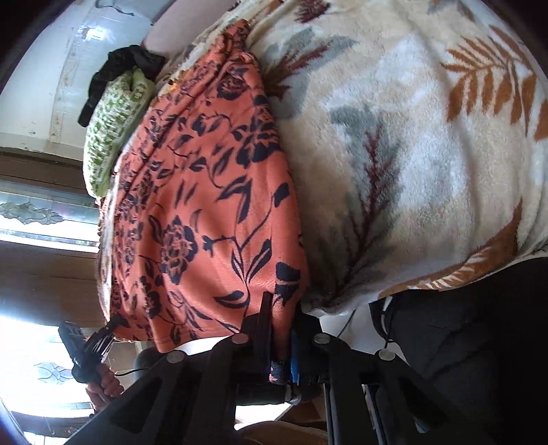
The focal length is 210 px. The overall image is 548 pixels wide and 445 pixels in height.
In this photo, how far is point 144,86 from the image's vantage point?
1.360ft

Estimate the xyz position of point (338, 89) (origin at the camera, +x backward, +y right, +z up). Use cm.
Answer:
(-11.4, 4.2, 10.6)

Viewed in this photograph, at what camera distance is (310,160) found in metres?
0.125

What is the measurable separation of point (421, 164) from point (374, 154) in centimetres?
2.8

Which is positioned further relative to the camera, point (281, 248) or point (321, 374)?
point (281, 248)

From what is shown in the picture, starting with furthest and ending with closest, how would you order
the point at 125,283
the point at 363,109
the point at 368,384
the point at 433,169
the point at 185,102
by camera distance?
the point at 125,283
the point at 185,102
the point at 363,109
the point at 433,169
the point at 368,384

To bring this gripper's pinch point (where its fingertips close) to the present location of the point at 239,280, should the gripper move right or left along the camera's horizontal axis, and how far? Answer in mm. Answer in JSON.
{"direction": "left", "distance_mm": 28}

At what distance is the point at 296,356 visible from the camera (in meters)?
0.074

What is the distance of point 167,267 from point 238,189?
0.403 ft

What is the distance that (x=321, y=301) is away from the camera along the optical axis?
0.422 ft

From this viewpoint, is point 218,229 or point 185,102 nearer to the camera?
point 218,229

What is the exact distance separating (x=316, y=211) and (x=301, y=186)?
0.79 inches

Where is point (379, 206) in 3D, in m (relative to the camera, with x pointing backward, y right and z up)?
(-0.102, 0.054, 0.019)

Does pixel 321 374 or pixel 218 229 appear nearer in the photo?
pixel 321 374

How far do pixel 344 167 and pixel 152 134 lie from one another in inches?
13.14

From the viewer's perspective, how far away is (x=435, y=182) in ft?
0.271

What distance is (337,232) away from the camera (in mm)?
116

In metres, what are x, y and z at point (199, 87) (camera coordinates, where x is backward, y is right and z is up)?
(-0.215, -0.106, 0.209)

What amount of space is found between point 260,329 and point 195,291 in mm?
104

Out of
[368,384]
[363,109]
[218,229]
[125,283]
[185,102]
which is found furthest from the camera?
[125,283]

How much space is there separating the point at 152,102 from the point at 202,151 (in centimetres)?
57.3

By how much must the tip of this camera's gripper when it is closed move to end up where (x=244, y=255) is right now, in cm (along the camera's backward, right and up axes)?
(-1.1, -2.4, 2.7)

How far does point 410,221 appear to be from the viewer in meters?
0.094

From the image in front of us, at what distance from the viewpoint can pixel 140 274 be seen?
0.698ft

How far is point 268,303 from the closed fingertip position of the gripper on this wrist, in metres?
0.024

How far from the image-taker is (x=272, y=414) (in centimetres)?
43.0

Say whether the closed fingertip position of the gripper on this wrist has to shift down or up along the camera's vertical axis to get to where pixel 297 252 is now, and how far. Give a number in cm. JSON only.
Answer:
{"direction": "up", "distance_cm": 3.1}
